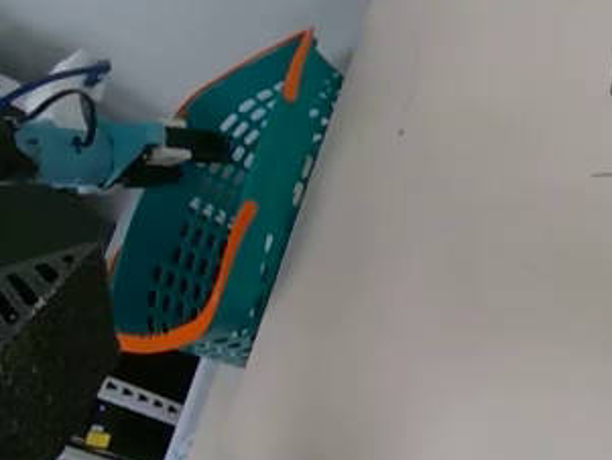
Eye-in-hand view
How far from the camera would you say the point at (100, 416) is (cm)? The camera is 150cm from the point at (100, 416).
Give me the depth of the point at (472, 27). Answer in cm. The depth is 76cm.
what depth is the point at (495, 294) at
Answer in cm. That's 57cm.
